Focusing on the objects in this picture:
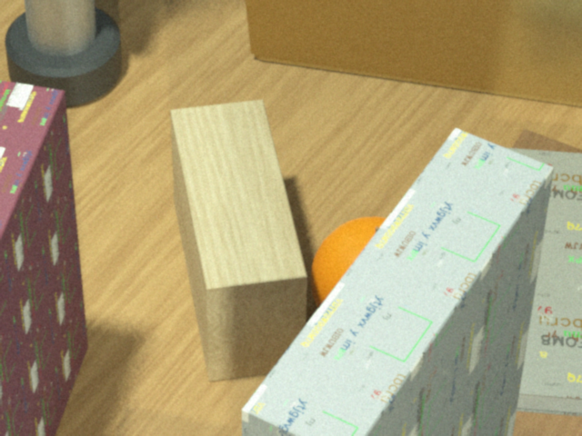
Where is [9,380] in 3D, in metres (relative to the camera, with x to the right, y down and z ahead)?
(-0.151, 0.087, 1.089)

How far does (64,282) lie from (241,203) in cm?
12.5

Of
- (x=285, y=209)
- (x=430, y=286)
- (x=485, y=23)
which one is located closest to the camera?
(x=430, y=286)

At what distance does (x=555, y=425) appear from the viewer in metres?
1.224

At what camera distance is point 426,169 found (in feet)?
3.135

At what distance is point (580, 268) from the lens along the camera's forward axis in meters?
1.289

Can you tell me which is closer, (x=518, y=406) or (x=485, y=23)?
(x=518, y=406)

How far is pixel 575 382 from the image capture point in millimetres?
1224

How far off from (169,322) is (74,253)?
0.115 meters

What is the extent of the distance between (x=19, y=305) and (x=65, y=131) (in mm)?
103

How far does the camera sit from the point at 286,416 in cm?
85.3

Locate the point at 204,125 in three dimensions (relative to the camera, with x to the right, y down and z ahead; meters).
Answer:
(-0.055, -0.058, 1.275)

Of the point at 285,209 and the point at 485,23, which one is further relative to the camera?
the point at 485,23

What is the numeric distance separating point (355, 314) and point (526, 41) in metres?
0.509

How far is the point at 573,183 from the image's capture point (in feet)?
4.397

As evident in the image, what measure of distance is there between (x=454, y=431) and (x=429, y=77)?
19.02 inches

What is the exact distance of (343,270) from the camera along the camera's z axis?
4.010 feet

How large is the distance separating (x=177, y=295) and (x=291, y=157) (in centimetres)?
14.5

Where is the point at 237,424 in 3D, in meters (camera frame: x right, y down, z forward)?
(-0.032, 0.125, 1.222)

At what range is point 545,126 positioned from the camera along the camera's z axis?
1404mm

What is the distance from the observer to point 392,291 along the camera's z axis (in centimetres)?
90.2

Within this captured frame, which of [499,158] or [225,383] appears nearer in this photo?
[499,158]

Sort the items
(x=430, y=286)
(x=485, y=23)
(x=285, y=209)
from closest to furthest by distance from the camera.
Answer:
(x=430, y=286), (x=285, y=209), (x=485, y=23)
